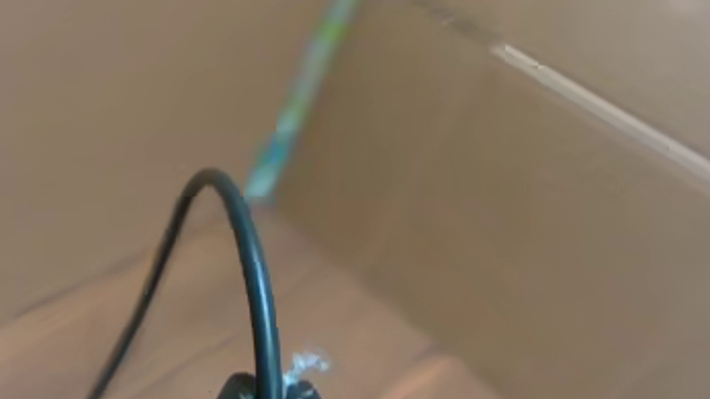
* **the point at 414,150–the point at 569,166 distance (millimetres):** 222
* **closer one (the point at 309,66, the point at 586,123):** point at 586,123
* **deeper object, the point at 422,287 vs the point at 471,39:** point at 422,287
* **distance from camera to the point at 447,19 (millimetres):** 936
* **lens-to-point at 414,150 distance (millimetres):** 1019
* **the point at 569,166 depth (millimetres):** 920
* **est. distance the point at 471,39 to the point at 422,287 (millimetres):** 392
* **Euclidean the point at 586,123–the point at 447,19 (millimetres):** 232
